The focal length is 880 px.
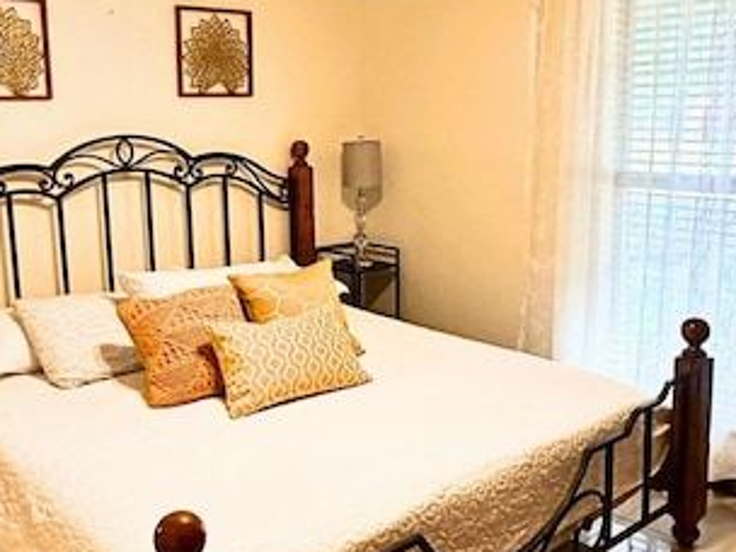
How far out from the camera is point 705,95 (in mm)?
3326

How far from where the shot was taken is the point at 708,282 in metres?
3.39

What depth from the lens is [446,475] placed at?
223 cm

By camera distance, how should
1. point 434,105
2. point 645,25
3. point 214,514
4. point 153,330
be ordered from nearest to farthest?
point 214,514 → point 153,330 → point 645,25 → point 434,105

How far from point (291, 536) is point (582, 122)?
2.38m

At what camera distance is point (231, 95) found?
4.15m

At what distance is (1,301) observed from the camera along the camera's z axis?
11.6ft

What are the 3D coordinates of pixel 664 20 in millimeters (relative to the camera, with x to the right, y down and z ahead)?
(1099, -935, 3430)

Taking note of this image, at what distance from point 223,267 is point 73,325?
3.39 ft

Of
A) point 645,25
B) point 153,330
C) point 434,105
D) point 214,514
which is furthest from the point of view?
point 434,105

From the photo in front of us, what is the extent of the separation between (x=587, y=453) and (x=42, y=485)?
151 centimetres

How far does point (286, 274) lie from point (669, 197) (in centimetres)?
150

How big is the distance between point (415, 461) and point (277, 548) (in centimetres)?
55

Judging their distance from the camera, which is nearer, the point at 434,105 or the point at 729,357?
the point at 729,357

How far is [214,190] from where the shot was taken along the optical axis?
4.14 meters

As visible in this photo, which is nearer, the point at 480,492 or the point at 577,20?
the point at 480,492

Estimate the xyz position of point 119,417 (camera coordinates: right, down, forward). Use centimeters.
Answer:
(-76, 43, 264)

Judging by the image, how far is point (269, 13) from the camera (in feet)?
14.0

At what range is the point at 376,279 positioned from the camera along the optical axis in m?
4.69

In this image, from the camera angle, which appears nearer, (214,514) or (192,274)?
(214,514)

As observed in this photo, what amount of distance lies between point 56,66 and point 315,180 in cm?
141

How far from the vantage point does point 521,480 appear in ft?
7.80

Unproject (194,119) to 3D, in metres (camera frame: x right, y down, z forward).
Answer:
(-0.78, -0.69, 4.03)
